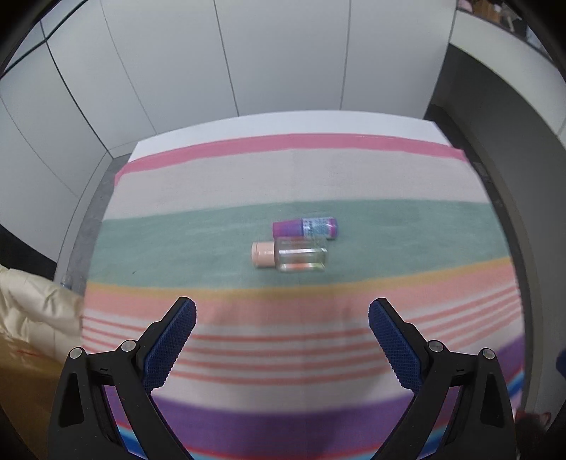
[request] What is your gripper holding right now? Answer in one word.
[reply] Nothing
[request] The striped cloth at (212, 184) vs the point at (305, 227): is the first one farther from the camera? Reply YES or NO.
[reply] YES
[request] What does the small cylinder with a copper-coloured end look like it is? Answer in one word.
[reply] Battery
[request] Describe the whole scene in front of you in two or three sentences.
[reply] Two small cylindrical objects, one purple and one pale with a copper-coloured end, lie close together on a surface with wide stripes in white, pink, green, orange and purple. The open black fingers of the gripper reach in from the bottom of the view. Pale panels are visible behind the striped surface.
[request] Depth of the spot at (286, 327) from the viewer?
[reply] 0.165 meters
